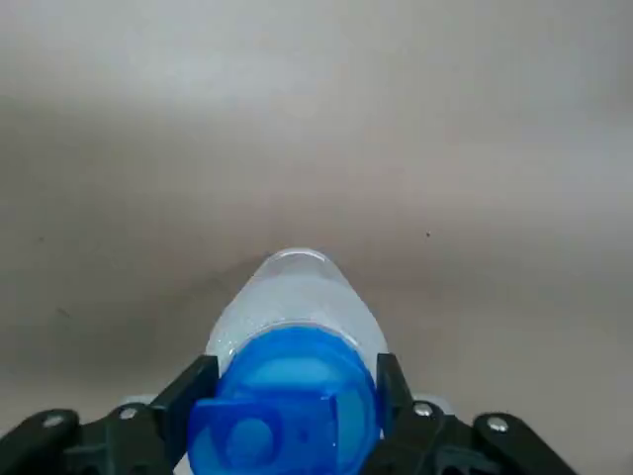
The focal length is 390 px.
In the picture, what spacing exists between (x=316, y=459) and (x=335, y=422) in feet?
0.046

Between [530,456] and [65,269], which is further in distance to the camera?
[65,269]

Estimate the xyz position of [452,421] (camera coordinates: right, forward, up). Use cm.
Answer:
(3.7, 10.6, -5.0)

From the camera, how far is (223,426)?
0.403 ft

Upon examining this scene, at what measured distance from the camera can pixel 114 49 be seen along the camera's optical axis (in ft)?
1.225

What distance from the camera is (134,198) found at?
0.393 m

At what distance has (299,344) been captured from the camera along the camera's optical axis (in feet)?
0.458

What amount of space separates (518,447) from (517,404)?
0.389m

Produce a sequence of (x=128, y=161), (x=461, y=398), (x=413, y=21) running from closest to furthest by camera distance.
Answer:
(x=413, y=21)
(x=128, y=161)
(x=461, y=398)

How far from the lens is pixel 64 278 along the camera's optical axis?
1.332 ft

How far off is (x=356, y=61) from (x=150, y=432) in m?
0.365

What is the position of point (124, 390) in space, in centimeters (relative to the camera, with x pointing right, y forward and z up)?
(-21.5, 42.2, -16.3)

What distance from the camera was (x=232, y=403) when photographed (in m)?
0.123

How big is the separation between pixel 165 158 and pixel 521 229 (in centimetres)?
36.9

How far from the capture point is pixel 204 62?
374mm

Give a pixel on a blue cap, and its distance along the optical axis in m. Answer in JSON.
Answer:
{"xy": [288, 401], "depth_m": 0.126}

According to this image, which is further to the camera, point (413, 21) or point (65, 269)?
point (65, 269)

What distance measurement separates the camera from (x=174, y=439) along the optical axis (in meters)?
0.083
